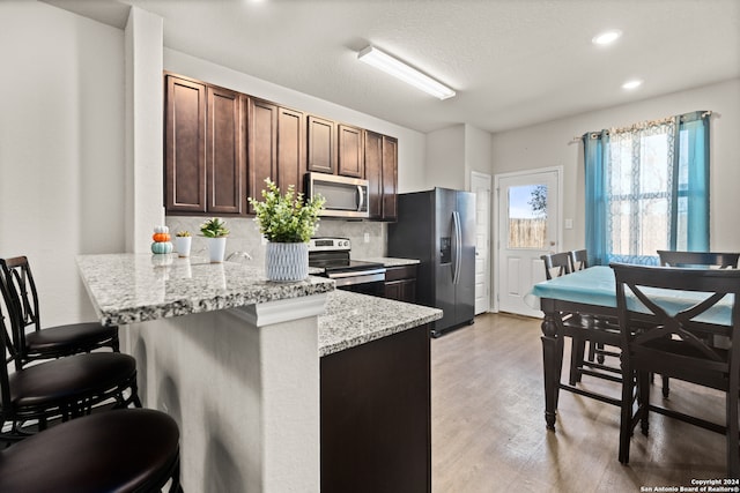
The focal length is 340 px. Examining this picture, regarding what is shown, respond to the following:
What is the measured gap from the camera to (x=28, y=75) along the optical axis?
221cm

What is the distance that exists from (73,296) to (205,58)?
216 centimetres

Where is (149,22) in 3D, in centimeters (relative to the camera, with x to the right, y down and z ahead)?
(-152, -155, 237)

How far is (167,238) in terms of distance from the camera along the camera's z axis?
1849 mm

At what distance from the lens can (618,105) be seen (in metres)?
4.08

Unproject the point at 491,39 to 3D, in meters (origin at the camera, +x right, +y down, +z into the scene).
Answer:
(0.96, -1.63, 2.70)

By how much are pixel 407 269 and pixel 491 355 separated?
1.31 metres

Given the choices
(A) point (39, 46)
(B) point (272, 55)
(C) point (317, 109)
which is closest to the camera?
(A) point (39, 46)

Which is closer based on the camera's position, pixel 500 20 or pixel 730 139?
pixel 500 20

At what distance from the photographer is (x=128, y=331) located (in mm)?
2344

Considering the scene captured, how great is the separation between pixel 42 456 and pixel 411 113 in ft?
14.4

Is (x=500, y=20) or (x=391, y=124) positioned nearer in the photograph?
(x=500, y=20)

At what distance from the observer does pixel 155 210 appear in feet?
7.80

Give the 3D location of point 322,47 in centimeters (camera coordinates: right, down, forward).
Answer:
(-40, -164, 283)

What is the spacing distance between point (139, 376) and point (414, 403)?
6.15 ft

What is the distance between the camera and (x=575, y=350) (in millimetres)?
2592

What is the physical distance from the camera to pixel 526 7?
2.31 metres

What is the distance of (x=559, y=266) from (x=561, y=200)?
7.04 ft

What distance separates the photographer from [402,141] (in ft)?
16.3

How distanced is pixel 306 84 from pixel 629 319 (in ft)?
11.0

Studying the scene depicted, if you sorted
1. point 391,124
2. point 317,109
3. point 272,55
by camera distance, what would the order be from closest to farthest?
point 272,55
point 317,109
point 391,124

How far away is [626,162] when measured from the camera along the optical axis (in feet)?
13.1
